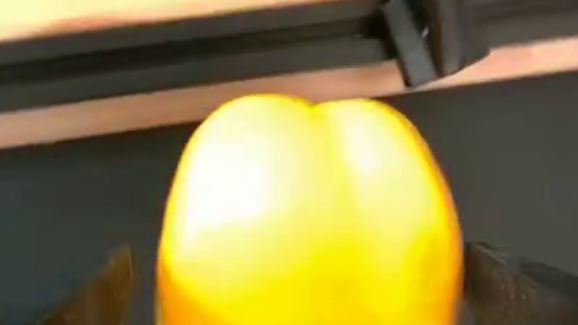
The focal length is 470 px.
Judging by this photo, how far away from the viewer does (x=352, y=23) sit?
164 mm

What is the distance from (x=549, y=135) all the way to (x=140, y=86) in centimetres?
15.4

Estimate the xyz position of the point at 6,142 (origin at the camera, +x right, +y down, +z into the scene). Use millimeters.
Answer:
(-100, -7, 161)

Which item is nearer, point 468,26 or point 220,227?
point 220,227

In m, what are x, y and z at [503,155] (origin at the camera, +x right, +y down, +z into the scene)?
(0.082, -0.002, 0.186)

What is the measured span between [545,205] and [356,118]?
0.12 meters

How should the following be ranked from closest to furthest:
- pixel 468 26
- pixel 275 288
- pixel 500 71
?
pixel 275 288 → pixel 468 26 → pixel 500 71

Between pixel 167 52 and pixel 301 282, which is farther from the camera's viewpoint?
pixel 167 52

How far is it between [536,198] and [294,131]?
0.13 m

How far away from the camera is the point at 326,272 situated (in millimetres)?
100

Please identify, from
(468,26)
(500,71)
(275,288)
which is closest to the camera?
(275,288)

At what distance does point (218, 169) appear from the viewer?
105 mm

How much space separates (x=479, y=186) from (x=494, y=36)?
0.182 feet

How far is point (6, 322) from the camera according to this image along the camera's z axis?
65 millimetres

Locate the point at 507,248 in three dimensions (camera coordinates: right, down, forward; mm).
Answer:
(87, 35, 191)

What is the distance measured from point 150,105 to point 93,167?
32mm

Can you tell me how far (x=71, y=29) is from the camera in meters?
0.15

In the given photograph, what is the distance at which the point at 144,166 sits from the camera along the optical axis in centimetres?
17.0

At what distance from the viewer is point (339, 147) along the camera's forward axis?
11.0 centimetres

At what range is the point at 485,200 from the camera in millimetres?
187

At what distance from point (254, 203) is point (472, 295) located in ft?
0.17

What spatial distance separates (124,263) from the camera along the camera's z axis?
101mm

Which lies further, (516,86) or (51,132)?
(516,86)
